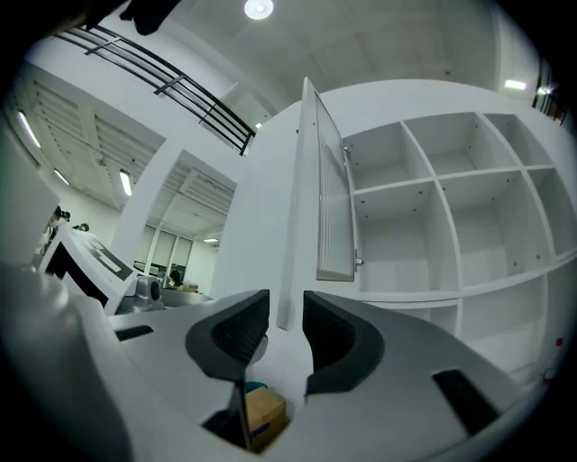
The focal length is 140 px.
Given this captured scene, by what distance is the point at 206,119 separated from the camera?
1.48 meters

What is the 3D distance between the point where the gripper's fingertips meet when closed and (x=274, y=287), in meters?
0.72

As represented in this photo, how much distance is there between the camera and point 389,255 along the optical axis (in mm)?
465

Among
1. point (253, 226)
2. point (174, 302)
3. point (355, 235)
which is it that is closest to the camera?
point (355, 235)

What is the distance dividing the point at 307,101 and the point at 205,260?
720.1 cm

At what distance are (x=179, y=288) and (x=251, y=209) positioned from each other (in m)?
6.05

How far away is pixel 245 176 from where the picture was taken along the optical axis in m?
1.58

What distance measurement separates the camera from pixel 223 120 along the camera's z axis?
174.7 cm

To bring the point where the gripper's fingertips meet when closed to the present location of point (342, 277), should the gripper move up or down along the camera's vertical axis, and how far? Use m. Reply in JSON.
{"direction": "down", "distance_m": 0.037}

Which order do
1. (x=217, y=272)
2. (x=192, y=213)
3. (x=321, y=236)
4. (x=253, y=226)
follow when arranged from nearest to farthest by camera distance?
1. (x=321, y=236)
2. (x=253, y=226)
3. (x=217, y=272)
4. (x=192, y=213)

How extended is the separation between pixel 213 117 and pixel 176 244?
19.413ft

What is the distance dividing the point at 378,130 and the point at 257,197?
1.02m

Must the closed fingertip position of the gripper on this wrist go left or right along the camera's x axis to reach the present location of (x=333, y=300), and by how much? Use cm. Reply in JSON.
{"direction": "right", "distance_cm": 4.0}

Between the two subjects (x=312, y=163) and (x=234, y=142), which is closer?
(x=312, y=163)

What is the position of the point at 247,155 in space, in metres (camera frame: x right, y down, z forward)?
(-0.598, -1.062, 1.843)

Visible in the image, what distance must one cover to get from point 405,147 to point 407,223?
324mm

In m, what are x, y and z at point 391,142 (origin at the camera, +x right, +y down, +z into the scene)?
(0.463, -0.380, 0.461)

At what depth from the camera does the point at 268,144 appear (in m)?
1.54

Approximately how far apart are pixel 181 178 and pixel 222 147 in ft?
3.16

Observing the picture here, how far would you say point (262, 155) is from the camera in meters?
1.50

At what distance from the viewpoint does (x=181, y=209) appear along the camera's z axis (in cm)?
307.8

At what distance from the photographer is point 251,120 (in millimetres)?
3773

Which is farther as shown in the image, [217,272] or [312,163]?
[217,272]

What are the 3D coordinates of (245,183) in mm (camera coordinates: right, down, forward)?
(-485, -503, 1491)

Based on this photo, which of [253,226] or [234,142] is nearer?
[253,226]

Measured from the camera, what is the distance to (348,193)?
1.236ft

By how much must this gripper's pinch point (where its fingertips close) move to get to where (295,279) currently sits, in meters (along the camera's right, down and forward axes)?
(0.014, -0.005, 0.015)
